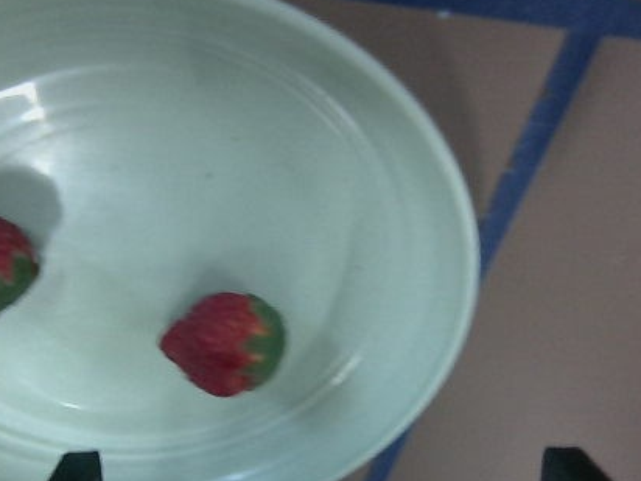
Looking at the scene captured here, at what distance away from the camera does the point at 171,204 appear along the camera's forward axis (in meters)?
0.198

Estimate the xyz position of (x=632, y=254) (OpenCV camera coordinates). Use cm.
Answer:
(9.9, 0.5, 23.9)

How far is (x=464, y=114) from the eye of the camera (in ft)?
0.656

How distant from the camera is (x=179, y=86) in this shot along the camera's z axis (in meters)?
0.176

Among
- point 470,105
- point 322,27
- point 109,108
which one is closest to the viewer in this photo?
point 322,27

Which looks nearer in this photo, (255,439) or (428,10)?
(428,10)

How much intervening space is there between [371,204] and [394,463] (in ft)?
0.440

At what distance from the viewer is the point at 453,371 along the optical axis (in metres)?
0.263

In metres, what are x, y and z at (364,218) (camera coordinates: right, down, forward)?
(0.012, -0.006, 0.206)

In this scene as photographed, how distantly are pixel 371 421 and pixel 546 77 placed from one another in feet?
0.389

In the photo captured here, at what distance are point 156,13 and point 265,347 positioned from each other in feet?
0.327

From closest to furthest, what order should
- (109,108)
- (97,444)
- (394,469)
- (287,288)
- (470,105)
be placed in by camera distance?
(109,108)
(470,105)
(287,288)
(97,444)
(394,469)

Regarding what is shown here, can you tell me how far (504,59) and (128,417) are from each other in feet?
0.534

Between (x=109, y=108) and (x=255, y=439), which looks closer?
(x=109, y=108)

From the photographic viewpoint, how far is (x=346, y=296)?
224mm

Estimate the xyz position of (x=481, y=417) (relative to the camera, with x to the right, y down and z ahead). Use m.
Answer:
(0.061, 0.068, 0.280)

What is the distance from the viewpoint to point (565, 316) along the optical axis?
0.828 ft

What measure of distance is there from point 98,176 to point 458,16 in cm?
9.9

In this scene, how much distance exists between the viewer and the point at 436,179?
0.187 metres

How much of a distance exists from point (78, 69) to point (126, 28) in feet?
0.056

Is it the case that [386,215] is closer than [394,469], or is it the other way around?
[386,215]

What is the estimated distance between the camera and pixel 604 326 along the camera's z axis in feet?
0.845

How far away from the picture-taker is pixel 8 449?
9.31 inches
